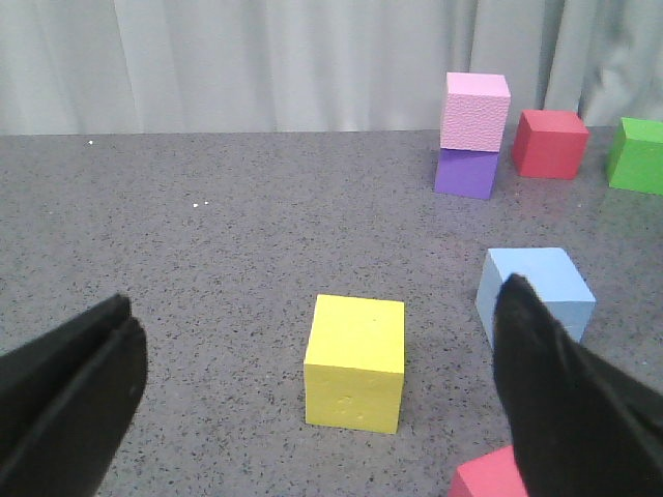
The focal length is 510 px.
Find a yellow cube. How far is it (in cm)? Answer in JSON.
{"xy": [355, 351], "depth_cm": 31.0}
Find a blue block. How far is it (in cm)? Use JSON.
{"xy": [549, 268], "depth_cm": 37.6}
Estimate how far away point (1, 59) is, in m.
0.643
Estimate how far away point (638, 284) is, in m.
0.452
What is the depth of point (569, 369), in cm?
7.8
